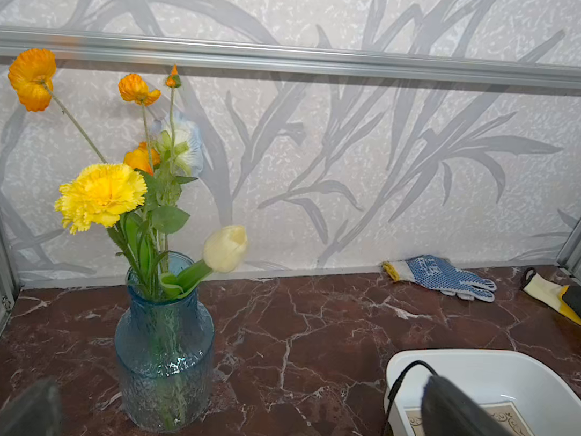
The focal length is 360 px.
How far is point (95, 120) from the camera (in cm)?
54.6
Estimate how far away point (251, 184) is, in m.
0.649
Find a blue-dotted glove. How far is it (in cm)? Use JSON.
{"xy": [433, 273], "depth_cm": 72.7}
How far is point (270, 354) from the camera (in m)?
0.563
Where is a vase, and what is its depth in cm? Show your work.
Pixel: (165, 333)
Edge pixels: (115, 350), (211, 352)
Size in the image = √((211 − 115)² + (352 − 350)²) = 96 px
True size ≈ 11.2 cm
Distance = focal length × true size ÷ size in the image = 360 × 11.2 ÷ 96 = 42.0 cm
